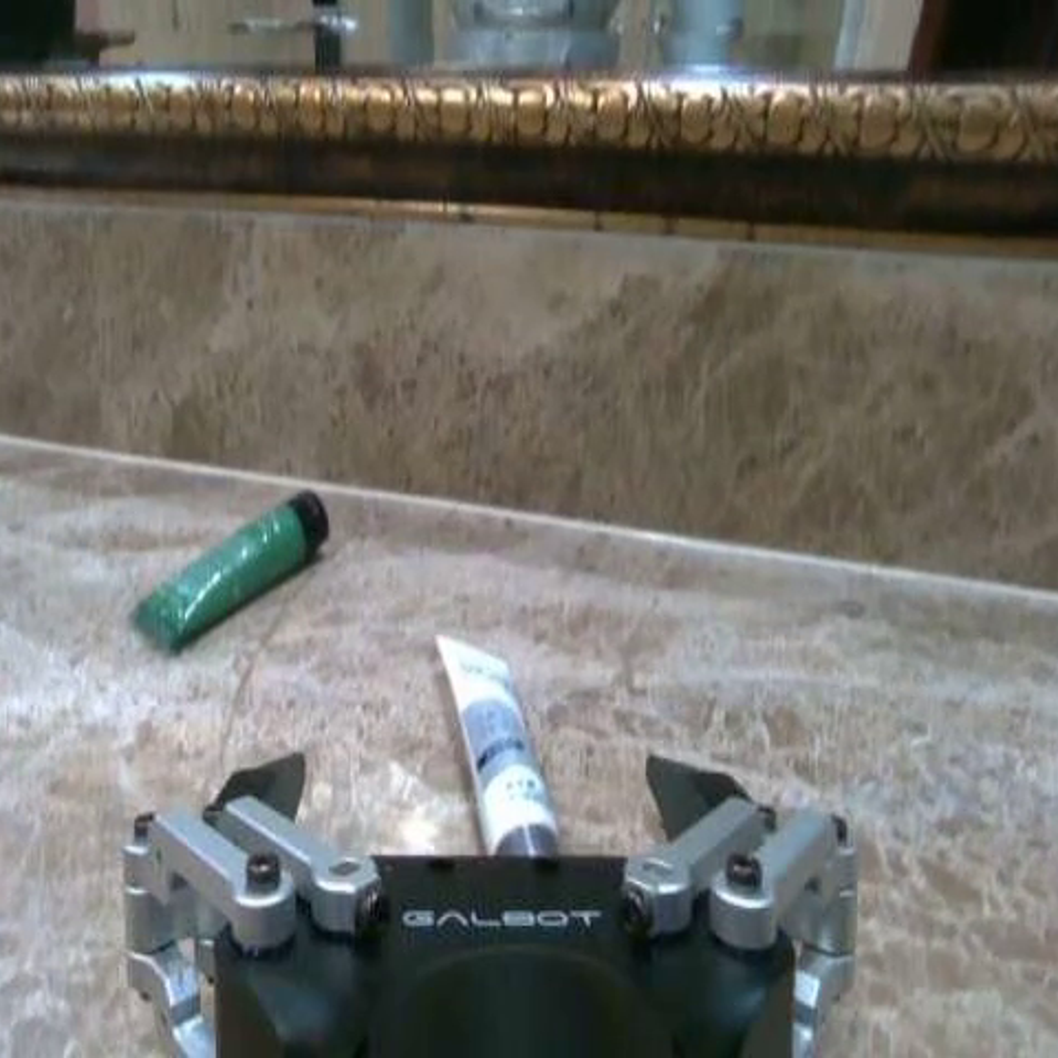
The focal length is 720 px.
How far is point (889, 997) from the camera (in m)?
0.20
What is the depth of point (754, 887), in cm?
12.8
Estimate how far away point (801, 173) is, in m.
0.33
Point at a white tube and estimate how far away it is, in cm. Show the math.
Pixel: (486, 715)
Endpoints: (465, 751), (529, 736)
Size in pixels = √((529 − 465)² + (751 − 736)²) = 66 px
Real size ≈ 2.2 cm
Distance = focal length × real size / size in pixels = 720 × 2.2 / 66 = 24.0 cm
